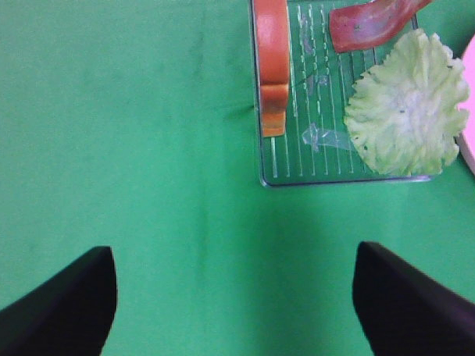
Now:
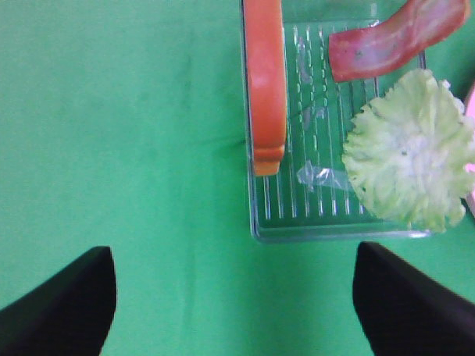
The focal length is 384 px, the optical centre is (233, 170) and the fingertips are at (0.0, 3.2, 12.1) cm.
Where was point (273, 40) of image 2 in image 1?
out of view
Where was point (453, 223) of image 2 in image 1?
[449, 163]
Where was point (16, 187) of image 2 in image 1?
[42, 150]
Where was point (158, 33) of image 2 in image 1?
[174, 14]
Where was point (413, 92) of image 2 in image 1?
[408, 53]
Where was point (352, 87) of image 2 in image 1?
[352, 57]
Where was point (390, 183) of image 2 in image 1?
[390, 140]
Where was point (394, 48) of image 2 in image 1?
[389, 19]
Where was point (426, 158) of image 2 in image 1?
[422, 110]
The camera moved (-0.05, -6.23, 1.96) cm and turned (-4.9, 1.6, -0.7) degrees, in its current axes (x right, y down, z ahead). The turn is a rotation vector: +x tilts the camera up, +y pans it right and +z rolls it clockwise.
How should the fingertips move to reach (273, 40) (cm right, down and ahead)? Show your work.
Match in image 1: out of view, so can't triangulate
Depth ~ 20.4 cm
Right of the camera = (x - centre x) * depth / focal length = (273 - 233) * 20.4 / 384 = 2.1 cm
Down from the camera = (y - centre y) * depth / focal length = (40 - 170) * 20.4 / 384 = -6.9 cm
From the fingertips = (right, down, depth) - fingertips = (2.1, -6.9, 20.4) - (0.0, 3.2, 12.1) = (2.1, -10.1, 8.3) cm
Is that point where the fingertips would close? no
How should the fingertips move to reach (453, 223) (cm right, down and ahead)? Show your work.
Match in image 1: (449, 163)
Lens distortion: small
With the camera's turn undone = (449, 163) rotated by (4.9, -1.6, 0.7) degrees = (436, 133)
Parallax in y = 133 - 223 = -90 px
Pixels from centre = 133 - 170 = -37 px
Depth = (focal length * move down - pixels from centre * move ahead) / parallax = (384 * (-6.23) - (-37) * 1.96) / (-90) = (-2392.32 - (-72.52)) / (-90) = -2319.8 / (-90) = 25.8 cm
Right of the camera ~ 14.6 cm
Down from the camera ~ 3.5 cm
From the fingertips = (right, down, depth) - fingertips = (14.6, 3.5, 25.8) - (0.0, 3.2, 12.1) = (14.6, 0.3, 13.7) cm
Is that point where the fingertips would close? no
